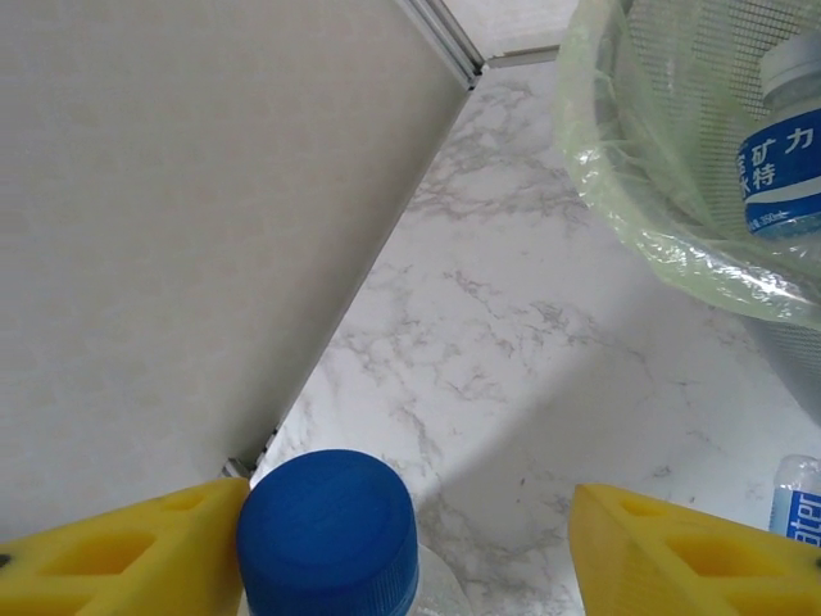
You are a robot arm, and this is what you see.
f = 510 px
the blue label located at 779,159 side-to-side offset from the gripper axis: 16.8 centimetres to the right
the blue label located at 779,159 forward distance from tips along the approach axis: 17.1 centimetres
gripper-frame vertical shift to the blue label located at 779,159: 3.9 centimetres up
